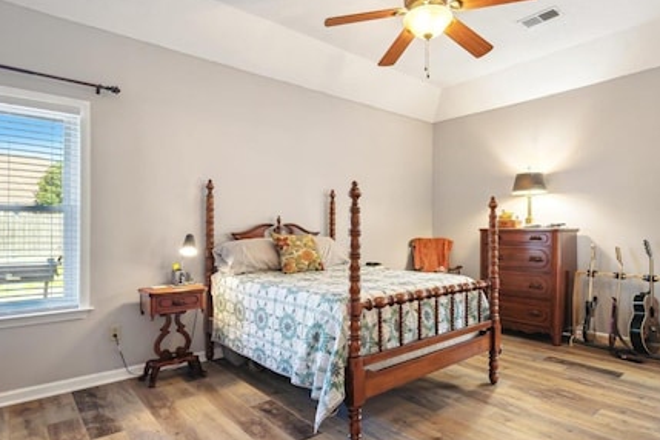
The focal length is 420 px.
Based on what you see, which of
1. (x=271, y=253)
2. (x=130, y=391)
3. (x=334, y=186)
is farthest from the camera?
(x=334, y=186)

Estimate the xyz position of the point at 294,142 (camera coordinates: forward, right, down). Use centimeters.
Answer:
(446, -34, -80)

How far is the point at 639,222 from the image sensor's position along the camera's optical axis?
3.83 m

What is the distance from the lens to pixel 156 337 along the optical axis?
11.9ft

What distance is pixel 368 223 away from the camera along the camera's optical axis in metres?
5.12

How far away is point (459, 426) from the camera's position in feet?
7.84

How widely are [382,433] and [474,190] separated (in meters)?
3.72

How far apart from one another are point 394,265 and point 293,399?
2776 millimetres

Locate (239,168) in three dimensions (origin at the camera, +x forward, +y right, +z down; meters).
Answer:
(4.09, -0.83, -0.48)

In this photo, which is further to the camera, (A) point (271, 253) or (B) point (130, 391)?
(A) point (271, 253)

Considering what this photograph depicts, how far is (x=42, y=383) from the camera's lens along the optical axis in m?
3.12

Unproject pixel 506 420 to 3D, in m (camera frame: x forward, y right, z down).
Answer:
(2.44, 1.11, 1.26)

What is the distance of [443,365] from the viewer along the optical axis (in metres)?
2.71

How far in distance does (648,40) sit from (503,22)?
1.40 metres

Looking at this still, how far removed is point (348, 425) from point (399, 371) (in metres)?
0.47

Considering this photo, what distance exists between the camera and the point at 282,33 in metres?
4.01

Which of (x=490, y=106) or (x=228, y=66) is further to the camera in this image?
(x=490, y=106)

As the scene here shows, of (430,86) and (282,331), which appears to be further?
(430,86)

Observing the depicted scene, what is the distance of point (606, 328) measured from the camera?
3.98m

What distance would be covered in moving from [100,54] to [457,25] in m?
2.68

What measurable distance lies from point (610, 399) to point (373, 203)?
125 inches

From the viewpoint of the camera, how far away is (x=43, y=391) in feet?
10.2

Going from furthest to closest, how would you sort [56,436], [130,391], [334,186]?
[334,186] → [130,391] → [56,436]
